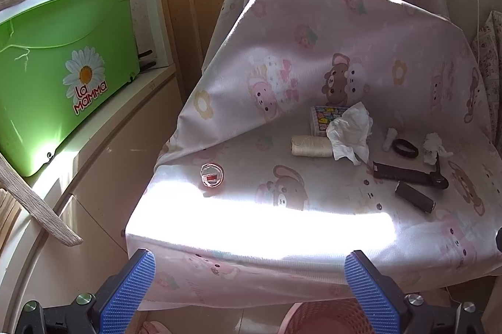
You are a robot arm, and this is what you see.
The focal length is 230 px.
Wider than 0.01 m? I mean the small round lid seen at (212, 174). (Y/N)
Y
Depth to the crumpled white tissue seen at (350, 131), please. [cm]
The crumpled white tissue seen at (350, 131) sits about 23.2 cm away.
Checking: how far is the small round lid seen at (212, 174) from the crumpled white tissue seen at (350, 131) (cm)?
Best guess: 16.1 cm.
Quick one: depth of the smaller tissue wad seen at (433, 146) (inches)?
The smaller tissue wad seen at (433, 146) sits about 9.3 in away.
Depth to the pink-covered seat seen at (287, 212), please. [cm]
I'd estimate 20.7 cm.
